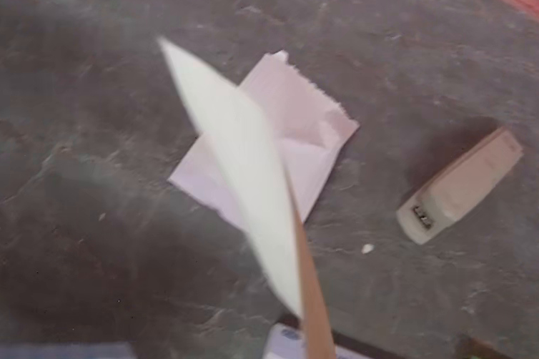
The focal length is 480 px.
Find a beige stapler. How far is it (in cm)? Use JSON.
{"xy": [460, 184], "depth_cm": 31.6}
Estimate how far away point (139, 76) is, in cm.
33.8
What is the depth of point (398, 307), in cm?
31.7
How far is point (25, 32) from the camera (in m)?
0.328
